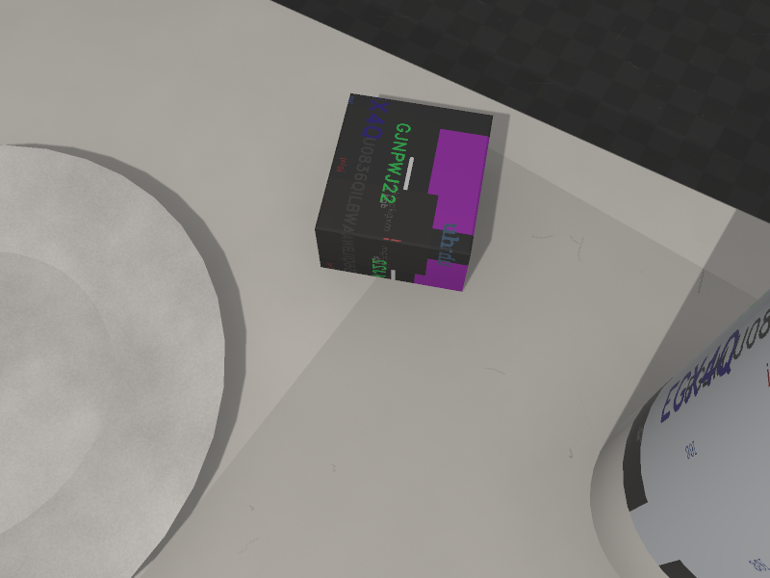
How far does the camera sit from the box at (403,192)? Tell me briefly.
279 millimetres from the camera.
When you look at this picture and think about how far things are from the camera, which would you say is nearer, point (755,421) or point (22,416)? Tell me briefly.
I'd say point (755,421).
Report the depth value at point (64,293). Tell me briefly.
Roughly 293 millimetres from the viewpoint.
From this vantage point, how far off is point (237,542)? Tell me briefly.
Around 258 millimetres.
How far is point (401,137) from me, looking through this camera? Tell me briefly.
290 millimetres from the camera.
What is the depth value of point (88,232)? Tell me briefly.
297 millimetres from the camera.
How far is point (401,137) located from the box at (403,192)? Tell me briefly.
25 millimetres
